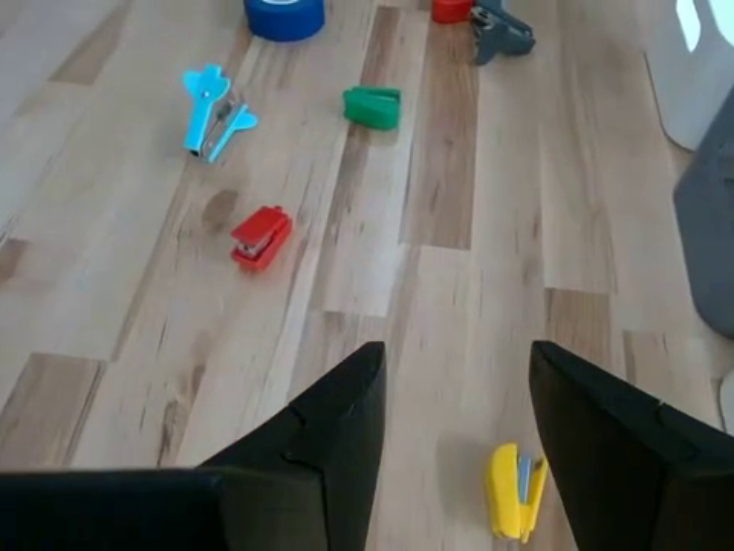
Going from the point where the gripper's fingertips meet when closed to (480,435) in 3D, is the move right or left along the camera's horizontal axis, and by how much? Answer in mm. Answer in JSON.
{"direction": "right", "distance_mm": 36}

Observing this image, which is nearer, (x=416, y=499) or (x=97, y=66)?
(x=416, y=499)

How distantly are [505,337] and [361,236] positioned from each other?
0.338 feet

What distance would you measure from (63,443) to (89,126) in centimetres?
20.4

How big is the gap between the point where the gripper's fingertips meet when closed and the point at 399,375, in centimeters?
15.6

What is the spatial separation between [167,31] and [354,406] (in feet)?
1.325

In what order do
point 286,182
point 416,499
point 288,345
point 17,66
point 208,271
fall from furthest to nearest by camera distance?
1. point 17,66
2. point 286,182
3. point 208,271
4. point 288,345
5. point 416,499

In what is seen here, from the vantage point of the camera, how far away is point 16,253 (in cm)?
29.8

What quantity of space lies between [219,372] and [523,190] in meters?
0.212

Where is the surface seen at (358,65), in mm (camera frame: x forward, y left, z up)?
(371, 5, 157)

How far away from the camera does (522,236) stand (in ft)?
0.969

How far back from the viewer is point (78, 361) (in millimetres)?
270

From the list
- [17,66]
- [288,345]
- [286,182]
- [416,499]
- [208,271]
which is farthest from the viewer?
[17,66]

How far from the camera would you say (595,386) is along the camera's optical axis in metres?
0.077

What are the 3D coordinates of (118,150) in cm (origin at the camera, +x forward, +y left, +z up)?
(33.3, 15.8, 8.0)

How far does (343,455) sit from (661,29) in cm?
41.8

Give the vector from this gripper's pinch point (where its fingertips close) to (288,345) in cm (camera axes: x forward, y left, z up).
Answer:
(16.2, 6.3, -1.8)

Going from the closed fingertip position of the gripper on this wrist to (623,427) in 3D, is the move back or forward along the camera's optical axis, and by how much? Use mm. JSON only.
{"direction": "back", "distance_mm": 44}

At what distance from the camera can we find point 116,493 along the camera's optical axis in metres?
0.037

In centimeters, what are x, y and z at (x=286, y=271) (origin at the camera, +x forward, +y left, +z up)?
(28.9, 4.5, 0.2)

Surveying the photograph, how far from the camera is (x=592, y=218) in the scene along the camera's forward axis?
0.301m

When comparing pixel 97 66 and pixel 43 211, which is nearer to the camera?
pixel 43 211

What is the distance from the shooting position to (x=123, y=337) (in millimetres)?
275

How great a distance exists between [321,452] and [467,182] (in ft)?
0.907

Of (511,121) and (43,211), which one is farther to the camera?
(511,121)

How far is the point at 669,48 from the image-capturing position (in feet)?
1.093

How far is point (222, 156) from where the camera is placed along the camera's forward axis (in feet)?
1.081
